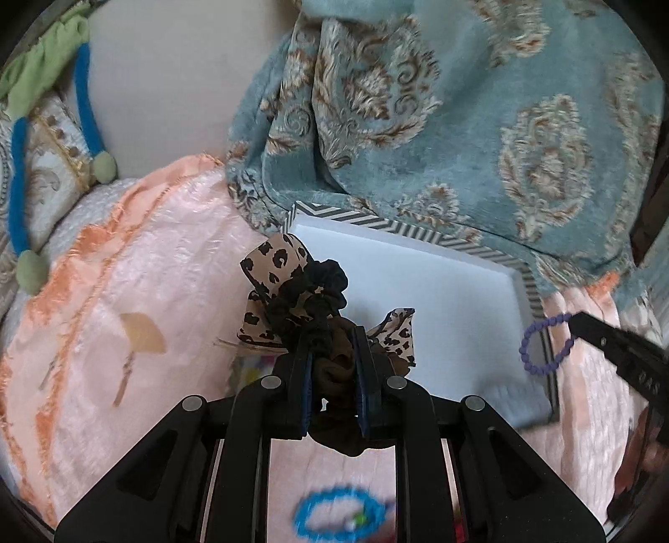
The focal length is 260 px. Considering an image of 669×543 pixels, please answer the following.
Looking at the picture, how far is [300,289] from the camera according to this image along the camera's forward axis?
0.125 meters

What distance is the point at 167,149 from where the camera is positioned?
37.5 cm

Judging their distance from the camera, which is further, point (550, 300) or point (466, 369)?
point (550, 300)

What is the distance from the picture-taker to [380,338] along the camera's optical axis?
0.131 m

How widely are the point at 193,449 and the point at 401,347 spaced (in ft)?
0.354

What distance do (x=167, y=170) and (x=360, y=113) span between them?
1.039 feet

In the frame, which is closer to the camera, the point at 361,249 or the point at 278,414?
the point at 278,414

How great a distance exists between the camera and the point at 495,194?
11.74 inches

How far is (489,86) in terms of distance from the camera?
0.227 meters

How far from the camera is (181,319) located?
0.223 m

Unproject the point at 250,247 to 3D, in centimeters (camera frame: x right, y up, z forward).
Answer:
(-9.5, 3.1, 29.2)

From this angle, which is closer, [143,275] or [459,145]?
[143,275]

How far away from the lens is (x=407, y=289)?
27.5cm

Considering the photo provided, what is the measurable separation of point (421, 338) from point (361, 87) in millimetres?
307

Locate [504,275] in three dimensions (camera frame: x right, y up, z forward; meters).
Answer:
(0.244, -0.002, 0.306)

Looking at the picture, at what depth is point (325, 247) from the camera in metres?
0.291

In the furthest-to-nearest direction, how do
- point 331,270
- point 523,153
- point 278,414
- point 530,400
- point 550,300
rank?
point 550,300
point 523,153
point 530,400
point 331,270
point 278,414

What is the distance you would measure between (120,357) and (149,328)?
0.152 feet

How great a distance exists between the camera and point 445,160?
0.294 metres

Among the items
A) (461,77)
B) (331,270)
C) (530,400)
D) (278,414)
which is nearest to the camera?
(278,414)

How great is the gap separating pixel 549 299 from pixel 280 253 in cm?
40.2

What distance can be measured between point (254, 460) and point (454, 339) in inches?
9.85

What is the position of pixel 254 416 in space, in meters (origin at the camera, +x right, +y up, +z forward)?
(-0.021, -0.039, 0.061)
